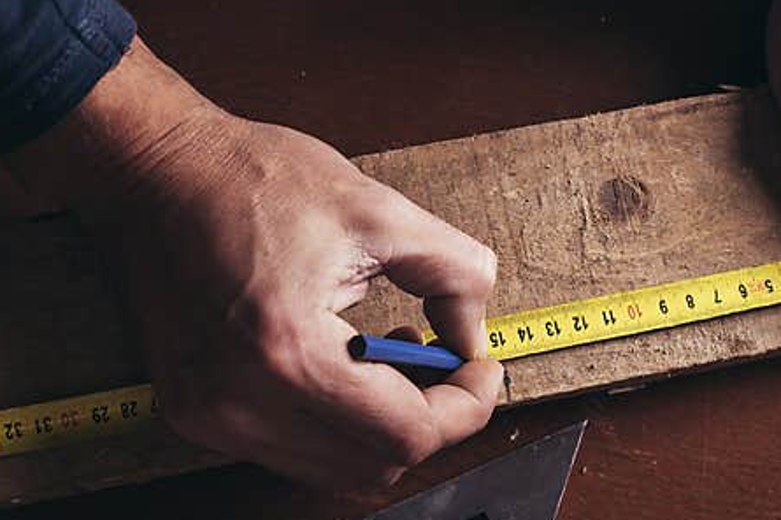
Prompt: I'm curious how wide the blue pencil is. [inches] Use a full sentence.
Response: Measured across, the blue pencil comes to 0.3 inches.

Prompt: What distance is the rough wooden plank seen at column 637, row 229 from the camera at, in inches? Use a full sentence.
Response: In camera coordinates, the rough wooden plank seen at column 637, row 229 has a depth of 22.2 inches.

